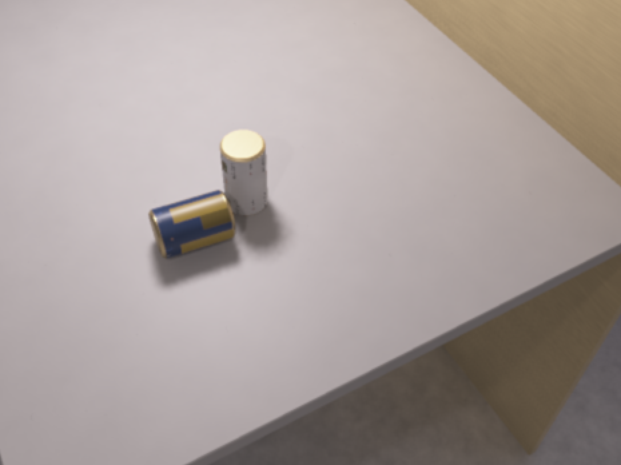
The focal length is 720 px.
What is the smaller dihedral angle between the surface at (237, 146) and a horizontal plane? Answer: 0 degrees
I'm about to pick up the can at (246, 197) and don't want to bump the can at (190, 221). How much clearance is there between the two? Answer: 0.01 m
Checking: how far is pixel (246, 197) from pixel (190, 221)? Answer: 0.10 m
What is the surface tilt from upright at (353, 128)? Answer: 90 degrees
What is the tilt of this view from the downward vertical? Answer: 40 degrees
